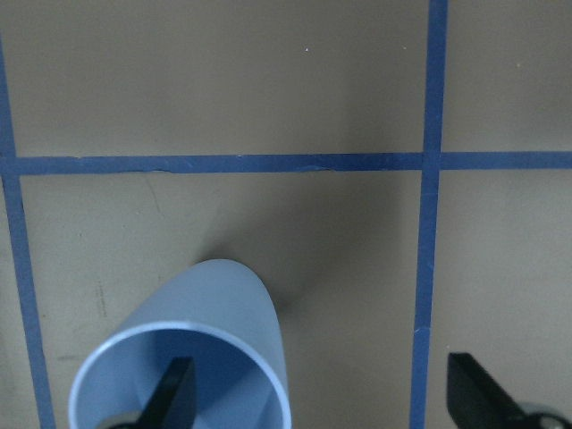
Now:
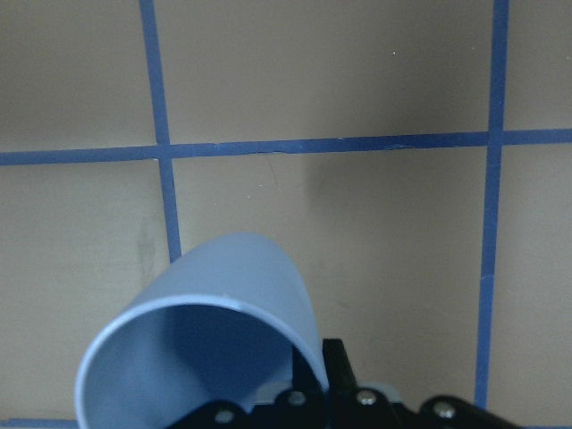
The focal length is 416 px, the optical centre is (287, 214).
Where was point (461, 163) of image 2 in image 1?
[391, 190]
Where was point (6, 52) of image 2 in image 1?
out of view
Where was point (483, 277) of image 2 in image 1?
[417, 330]
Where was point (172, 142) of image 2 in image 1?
[19, 154]
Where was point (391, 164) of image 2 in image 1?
[304, 189]
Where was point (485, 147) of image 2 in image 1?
[420, 172]
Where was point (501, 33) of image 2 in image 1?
[439, 31]
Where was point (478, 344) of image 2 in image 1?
[412, 409]
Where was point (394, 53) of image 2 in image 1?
[307, 49]
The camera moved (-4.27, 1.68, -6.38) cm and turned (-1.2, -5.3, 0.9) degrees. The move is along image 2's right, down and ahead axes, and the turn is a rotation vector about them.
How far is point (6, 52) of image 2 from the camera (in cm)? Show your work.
In image 1: out of view, so can't triangulate
Depth: about 29.8 cm
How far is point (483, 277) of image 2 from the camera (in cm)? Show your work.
In image 1: (417, 330)
Lens distortion: small
With the camera's turn undone = (417, 330) rotated by (1.2, 5.3, -0.9) degrees = (462, 322)
Shift in y = 322 - 277 = 45 px
Pixels from centre = 322 - 214 = 108 px
Depth = (focal length * move down - pixels from centre * move ahead) / shift = (416 * 1.68 - 108 * (-6.38)) / 45 = (698.88 - (-689.04)) / 45 = 1387.92 / 45 = 30.8 cm
